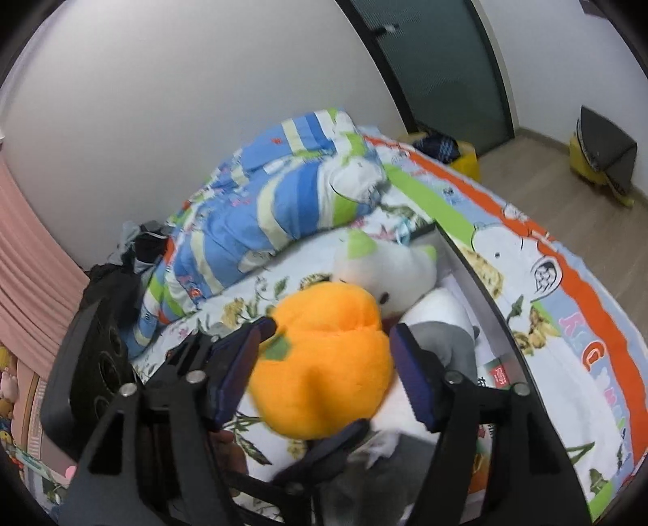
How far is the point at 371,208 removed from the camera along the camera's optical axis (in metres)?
0.56

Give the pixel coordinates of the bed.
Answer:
(567, 324)

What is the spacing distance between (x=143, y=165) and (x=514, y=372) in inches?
57.64

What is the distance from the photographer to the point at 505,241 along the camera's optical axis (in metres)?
0.34

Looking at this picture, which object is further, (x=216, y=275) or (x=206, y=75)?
(x=206, y=75)

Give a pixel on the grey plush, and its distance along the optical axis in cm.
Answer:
[442, 344], 16.9 cm

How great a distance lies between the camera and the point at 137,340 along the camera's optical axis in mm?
695

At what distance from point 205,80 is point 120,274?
0.90 m

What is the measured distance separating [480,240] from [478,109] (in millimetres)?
1355

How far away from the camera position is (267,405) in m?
0.16

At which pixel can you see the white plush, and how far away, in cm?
(385, 267), 24.0 cm

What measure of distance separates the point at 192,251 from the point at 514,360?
715 mm

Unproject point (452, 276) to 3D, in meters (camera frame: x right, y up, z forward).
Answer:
(0.167, -0.015, 0.300)

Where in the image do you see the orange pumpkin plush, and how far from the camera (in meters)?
[324, 360], 0.163 meters

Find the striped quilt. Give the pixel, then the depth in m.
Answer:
[263,202], 0.553 m

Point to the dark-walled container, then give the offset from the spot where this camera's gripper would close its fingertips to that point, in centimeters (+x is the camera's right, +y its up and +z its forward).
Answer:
[478,291], offset (14.7, 1.0, 8.1)

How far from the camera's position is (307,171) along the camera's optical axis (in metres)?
0.56

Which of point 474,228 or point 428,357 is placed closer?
point 428,357

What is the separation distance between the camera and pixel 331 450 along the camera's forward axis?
0.10m

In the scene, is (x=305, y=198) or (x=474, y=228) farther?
(x=305, y=198)

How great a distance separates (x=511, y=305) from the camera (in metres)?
0.27

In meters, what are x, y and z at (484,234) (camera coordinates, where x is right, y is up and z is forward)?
(0.274, 0.054, 0.369)

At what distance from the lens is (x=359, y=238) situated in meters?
0.24
